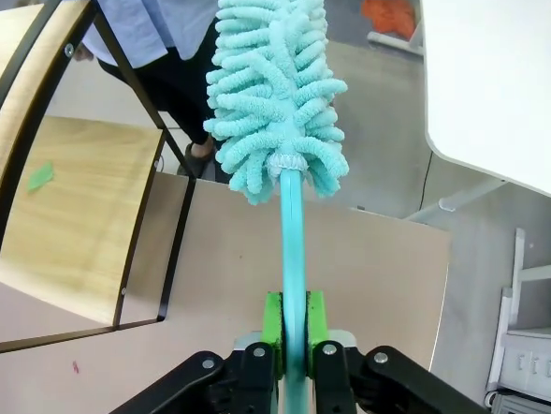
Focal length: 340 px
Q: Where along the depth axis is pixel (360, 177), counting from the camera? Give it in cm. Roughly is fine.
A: about 142 cm
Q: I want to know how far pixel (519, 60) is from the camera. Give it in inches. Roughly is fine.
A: about 23 in
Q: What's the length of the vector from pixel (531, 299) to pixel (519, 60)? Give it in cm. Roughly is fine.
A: about 132 cm
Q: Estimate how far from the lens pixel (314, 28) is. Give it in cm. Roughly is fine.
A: about 15 cm
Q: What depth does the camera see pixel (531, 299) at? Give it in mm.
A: about 1328 mm
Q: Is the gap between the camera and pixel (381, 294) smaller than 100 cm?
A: yes
